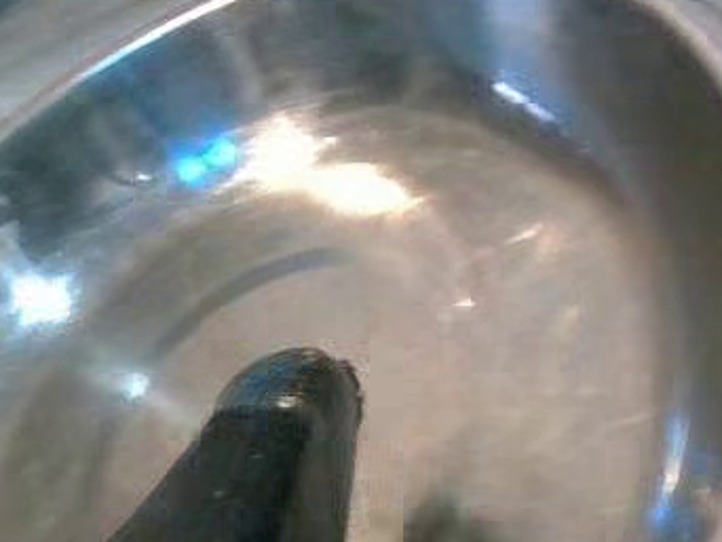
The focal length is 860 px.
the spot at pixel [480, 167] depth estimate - 6.0 in
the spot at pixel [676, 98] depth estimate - 4.5 in
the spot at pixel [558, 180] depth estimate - 5.5 in
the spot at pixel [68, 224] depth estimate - 7.5 in
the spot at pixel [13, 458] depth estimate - 6.8 in
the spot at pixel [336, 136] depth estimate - 7.0 in
